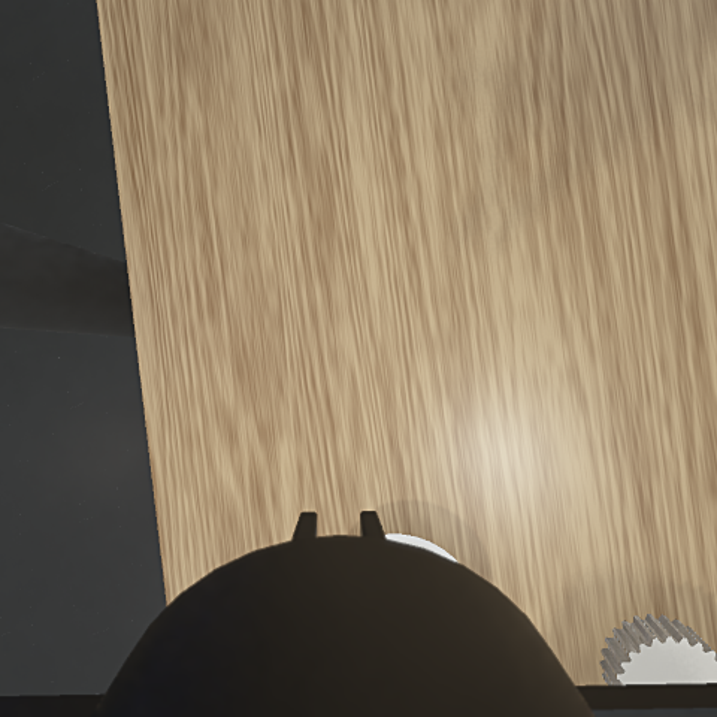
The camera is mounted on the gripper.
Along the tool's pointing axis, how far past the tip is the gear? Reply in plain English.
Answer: Close to 6.4 cm.
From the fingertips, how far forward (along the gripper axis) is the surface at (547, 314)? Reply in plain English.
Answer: 10.5 cm more.
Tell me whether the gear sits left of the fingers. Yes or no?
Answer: no
